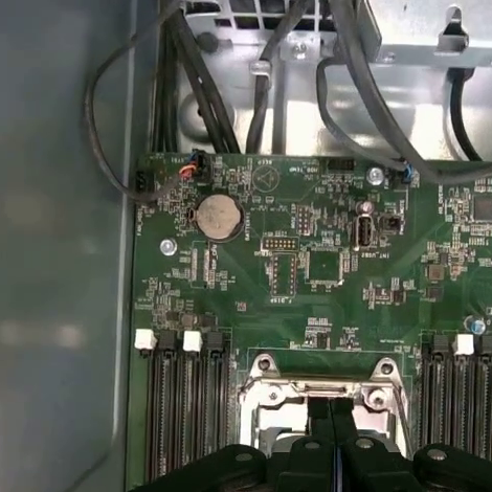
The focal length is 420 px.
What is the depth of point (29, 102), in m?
0.122
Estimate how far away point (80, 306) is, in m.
0.154
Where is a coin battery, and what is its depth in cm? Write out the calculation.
Location: (217, 217)
Endpoints: (202, 200), (234, 232)
Size in pixels = sqrt((234 - 202)^2 + (232 - 200)^2) = 45 px
Physical size ≈ 2.0 cm
Distance = focal length * physical size / size in pixels = 420 * 2.0 / 45 = 18.7 cm
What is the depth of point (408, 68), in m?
0.207
